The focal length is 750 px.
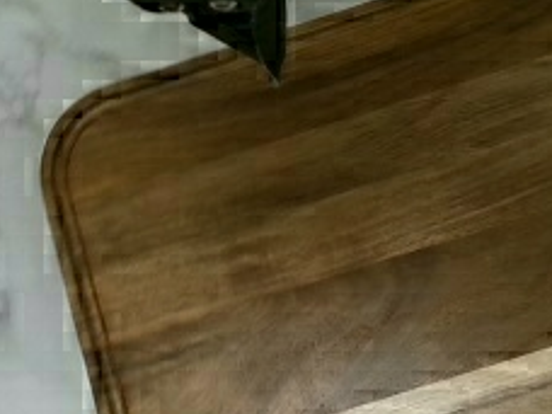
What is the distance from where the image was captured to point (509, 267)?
419 mm

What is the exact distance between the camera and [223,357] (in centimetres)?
41.6

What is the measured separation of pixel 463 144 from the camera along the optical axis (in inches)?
17.17

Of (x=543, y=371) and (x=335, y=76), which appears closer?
(x=543, y=371)

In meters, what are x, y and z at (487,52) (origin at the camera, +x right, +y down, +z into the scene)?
(0.128, -0.094, 0.448)

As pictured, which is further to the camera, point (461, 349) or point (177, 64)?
point (177, 64)

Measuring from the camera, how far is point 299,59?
454 millimetres

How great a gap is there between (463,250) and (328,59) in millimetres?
140

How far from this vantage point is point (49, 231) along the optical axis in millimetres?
451

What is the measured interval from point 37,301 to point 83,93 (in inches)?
5.07

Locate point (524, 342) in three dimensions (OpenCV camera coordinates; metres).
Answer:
(0.139, 0.076, 0.410)

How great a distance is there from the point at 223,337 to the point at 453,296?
0.432 feet

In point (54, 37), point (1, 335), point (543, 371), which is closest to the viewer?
point (543, 371)

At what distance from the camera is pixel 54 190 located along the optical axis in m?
0.446

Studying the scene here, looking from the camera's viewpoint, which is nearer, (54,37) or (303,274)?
(303,274)

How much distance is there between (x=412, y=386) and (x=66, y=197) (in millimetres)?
226

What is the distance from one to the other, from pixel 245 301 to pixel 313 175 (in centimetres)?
8.3

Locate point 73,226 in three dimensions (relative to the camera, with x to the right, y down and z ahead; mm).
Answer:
(-117, 11, 439)

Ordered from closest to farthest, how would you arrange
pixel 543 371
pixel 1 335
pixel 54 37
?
pixel 543 371
pixel 1 335
pixel 54 37

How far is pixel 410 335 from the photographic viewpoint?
41.3 centimetres

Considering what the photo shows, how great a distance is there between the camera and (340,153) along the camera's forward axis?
1.440 feet

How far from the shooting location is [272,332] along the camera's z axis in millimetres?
417

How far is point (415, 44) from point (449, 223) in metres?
0.112
